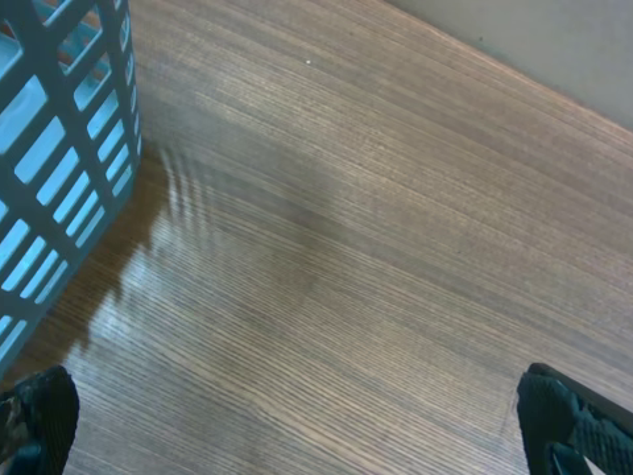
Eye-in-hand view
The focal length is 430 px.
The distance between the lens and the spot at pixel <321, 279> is 31.2 cm.
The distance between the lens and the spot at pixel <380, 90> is 38.2 cm.
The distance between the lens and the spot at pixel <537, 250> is 35.4 cm.
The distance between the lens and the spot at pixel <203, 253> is 30.2 cm.
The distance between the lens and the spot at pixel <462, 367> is 30.8 cm.
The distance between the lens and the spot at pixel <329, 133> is 35.6 cm.
